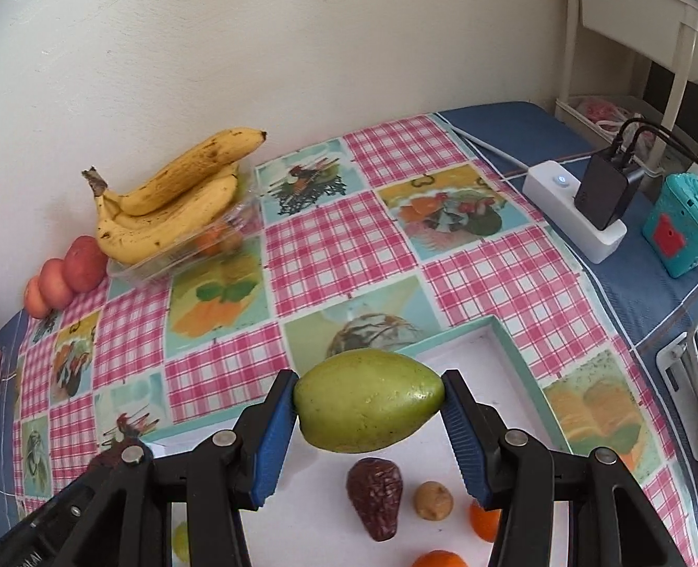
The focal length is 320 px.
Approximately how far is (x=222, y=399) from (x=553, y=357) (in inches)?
9.85

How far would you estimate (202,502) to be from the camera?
0.050 meters

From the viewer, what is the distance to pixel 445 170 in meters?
0.318

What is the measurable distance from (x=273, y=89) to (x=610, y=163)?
35.3 cm

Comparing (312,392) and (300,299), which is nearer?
(312,392)

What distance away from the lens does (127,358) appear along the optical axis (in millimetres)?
257

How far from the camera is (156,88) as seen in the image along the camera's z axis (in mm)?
270

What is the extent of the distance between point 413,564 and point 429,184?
12.64 inches

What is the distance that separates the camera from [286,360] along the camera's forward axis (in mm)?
229

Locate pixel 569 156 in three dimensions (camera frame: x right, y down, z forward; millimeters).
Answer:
(269, -161, 304)

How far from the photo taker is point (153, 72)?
0.255 meters

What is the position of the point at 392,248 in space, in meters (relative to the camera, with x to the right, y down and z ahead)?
(0.035, -0.029, 0.260)

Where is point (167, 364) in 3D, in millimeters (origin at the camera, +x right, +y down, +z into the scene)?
(-162, 70, 245)

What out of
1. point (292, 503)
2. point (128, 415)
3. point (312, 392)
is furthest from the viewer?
point (128, 415)

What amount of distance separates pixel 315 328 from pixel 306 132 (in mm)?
268

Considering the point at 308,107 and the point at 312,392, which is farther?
the point at 308,107

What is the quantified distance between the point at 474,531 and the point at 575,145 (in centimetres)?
43.8

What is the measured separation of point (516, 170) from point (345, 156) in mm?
197

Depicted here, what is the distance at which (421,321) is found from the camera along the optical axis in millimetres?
225

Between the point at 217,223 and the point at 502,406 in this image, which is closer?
the point at 502,406

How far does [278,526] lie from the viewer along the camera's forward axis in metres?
0.163

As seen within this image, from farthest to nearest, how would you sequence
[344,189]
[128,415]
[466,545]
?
1. [344,189]
2. [128,415]
3. [466,545]

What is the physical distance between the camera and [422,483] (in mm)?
165
